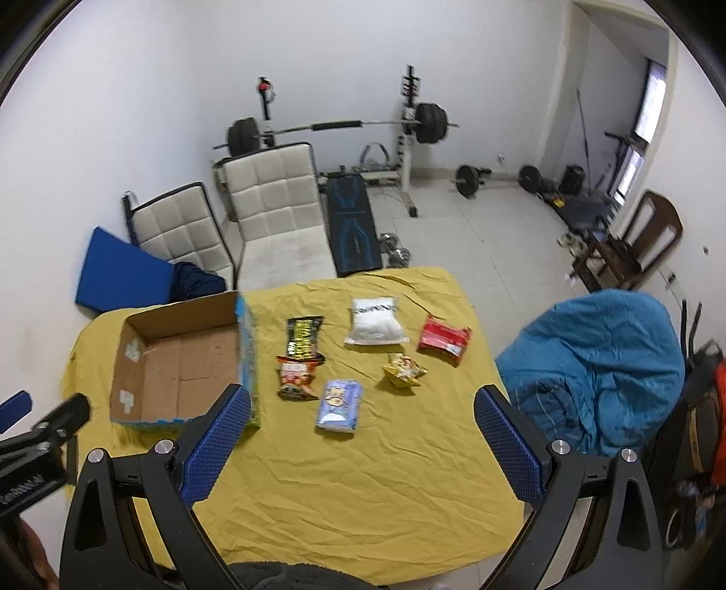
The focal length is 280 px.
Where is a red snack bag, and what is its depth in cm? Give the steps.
Position in the image: (439, 336)
Endpoints: (421, 332), (466, 347)
Size in the image = sqrt((466 - 421)^2 + (347 - 332)^2) = 47 px
Actual size: about 9.9 cm
Depth = focal length * actual size / size in the image = 280 * 9.9 / 47 = 59.0 cm
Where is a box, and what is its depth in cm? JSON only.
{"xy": [180, 353], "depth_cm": 56.4}
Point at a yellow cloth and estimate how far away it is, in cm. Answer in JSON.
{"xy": [412, 496], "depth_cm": 40.8}
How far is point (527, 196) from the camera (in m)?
2.317
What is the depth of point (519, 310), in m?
1.522
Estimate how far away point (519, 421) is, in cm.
8.2
